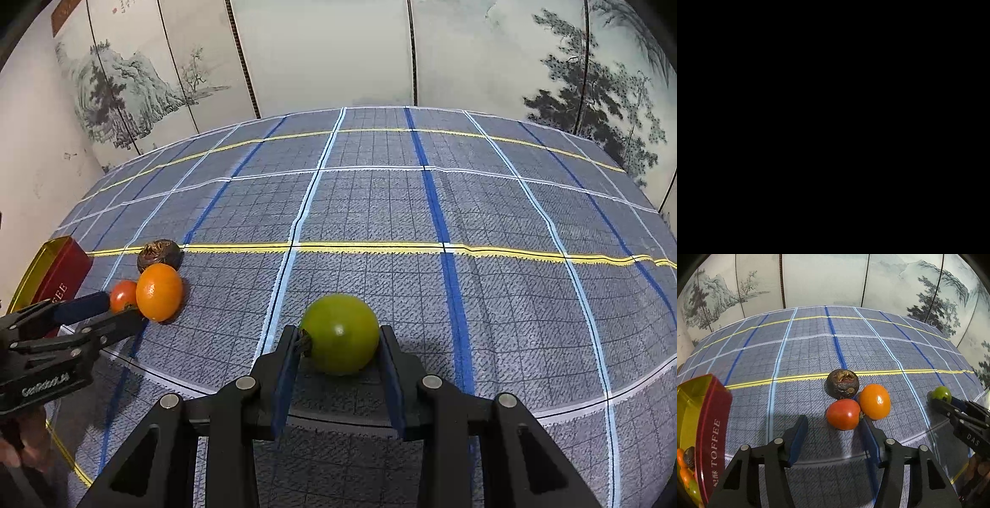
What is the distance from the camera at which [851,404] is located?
11.2 centimetres

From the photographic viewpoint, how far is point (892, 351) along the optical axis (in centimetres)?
21.6

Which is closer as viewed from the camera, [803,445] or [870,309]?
[803,445]

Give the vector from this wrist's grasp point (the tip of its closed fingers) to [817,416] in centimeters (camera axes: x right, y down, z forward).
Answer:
(-1.8, -0.1, 0.0)

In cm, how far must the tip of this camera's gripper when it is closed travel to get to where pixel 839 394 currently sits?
2.7

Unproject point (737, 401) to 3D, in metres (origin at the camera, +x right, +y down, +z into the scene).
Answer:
(-0.139, 0.023, 0.131)

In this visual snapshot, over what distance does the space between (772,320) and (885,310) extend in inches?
27.87

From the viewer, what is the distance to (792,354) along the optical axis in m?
0.191

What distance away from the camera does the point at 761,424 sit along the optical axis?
0.118 meters

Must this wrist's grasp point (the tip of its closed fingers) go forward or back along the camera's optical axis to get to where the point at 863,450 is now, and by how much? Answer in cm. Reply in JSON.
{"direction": "back", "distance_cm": 2.1}

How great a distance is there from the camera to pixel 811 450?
108 millimetres

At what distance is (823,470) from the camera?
0.096m

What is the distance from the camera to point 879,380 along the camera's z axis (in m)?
0.168

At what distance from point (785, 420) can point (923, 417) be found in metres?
0.185

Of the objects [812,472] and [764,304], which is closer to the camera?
[812,472]

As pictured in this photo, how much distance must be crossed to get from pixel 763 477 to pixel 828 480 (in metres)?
0.069

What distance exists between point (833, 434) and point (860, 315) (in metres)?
0.353

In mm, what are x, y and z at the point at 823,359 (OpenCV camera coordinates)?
(-16, -42, 186)

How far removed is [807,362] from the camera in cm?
18.0

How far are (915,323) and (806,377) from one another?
523 mm

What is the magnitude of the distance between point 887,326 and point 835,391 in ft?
0.951

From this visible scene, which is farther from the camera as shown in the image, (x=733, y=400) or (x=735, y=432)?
(x=733, y=400)

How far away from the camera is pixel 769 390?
0.147 metres

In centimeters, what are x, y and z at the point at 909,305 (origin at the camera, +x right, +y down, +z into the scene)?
(51.1, -54.2, 54.7)

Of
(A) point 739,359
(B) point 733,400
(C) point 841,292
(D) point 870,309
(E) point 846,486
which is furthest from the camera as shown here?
(C) point 841,292

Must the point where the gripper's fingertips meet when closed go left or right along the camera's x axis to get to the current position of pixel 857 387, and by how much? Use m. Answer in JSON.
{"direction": "right", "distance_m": 0.028}

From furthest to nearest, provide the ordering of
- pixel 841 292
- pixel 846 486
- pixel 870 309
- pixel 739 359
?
1. pixel 841 292
2. pixel 870 309
3. pixel 739 359
4. pixel 846 486
